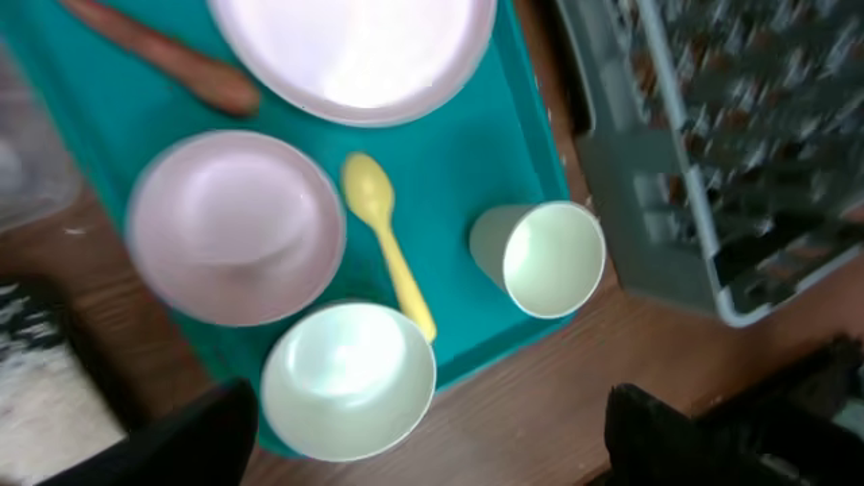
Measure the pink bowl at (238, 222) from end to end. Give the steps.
True span ≈ 12.1 cm
Edges: (235, 130), (235, 326)
Apparent span = 326 - 130 = 196 px
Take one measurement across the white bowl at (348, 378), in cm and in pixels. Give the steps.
True span ≈ 11.9 cm
Edges: (261, 382), (435, 382)
Apparent span = 435 - 261 = 174 px
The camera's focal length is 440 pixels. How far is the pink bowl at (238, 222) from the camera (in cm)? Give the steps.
Depth = focal length × true span / apparent span = 440 × 12.1 / 196 = 27.2 cm
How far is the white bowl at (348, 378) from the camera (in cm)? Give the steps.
Depth = focal length × true span / apparent span = 440 × 11.9 / 174 = 30.1 cm
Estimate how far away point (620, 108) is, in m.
0.31
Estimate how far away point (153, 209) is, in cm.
25.6
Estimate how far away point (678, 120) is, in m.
0.27
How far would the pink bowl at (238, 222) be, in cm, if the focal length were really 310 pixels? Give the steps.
Depth = focal length × true span / apparent span = 310 × 12.1 / 196 = 19.1 cm
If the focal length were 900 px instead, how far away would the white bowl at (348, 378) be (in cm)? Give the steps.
Depth = focal length × true span / apparent span = 900 × 11.9 / 174 = 61.6 cm
